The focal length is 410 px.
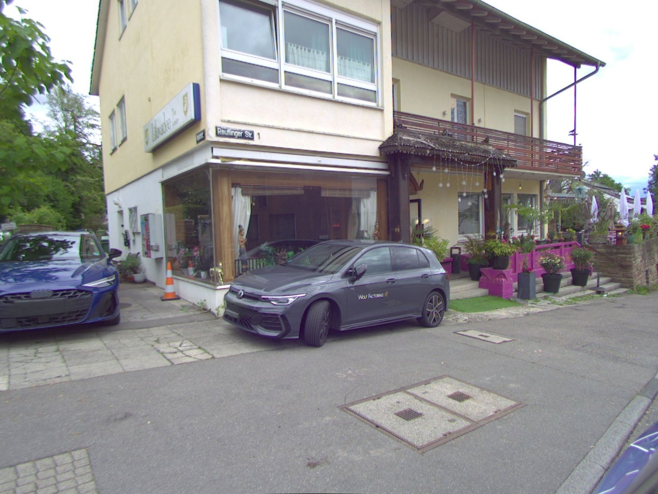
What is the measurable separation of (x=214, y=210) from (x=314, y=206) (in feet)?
16.5

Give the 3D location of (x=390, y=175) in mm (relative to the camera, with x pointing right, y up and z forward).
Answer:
(1429, 1600, 9595)

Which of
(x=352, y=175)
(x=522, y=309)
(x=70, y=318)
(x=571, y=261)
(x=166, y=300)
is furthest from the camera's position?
(x=571, y=261)

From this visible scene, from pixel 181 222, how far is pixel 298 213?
335 cm

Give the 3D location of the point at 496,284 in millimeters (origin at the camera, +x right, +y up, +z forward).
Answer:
(4567, -973, 11304)

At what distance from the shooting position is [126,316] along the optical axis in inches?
271

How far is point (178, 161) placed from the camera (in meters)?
8.51

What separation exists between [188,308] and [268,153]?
10.4 ft

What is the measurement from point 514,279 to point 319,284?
29.3 ft

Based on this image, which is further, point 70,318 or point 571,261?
point 571,261

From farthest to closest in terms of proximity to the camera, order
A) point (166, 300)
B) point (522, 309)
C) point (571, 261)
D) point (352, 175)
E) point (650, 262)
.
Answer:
point (650, 262) > point (571, 261) > point (522, 309) > point (352, 175) > point (166, 300)

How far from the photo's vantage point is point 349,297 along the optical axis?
5.92 metres

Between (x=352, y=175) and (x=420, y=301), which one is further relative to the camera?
(x=352, y=175)

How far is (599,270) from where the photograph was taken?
50.7 ft

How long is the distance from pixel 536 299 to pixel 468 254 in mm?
2743

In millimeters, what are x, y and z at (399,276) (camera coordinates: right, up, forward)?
(1131, -453, 6634)

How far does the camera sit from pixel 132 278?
11139mm

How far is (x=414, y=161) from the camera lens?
9566 millimetres

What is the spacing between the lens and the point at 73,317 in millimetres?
5310

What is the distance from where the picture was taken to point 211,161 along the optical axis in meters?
6.93

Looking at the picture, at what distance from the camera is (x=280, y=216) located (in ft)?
41.1

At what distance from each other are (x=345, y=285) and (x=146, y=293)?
5.62 metres

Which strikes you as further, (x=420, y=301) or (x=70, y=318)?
(x=420, y=301)
